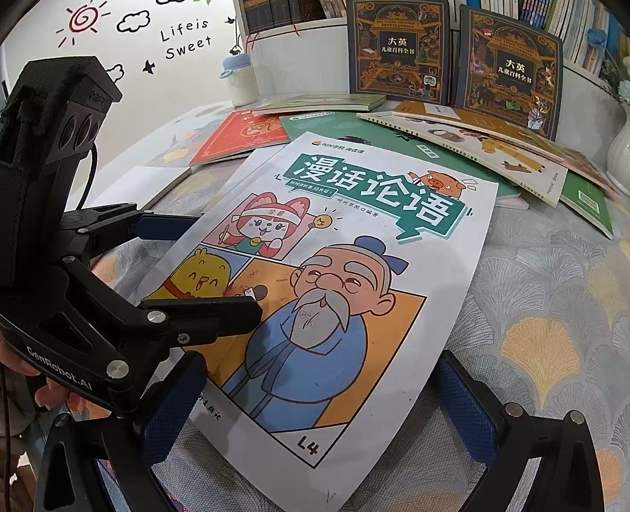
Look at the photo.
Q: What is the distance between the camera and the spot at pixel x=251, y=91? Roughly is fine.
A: ~54 centimetres
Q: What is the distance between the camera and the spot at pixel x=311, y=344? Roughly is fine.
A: ~11 centimetres
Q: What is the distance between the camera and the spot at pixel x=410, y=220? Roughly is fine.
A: ~15 centimetres
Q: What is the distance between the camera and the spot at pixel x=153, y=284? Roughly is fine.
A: ~15 centimetres
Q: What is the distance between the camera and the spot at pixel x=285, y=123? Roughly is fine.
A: ~28 centimetres
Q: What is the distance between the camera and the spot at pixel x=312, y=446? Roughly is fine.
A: ~8 centimetres
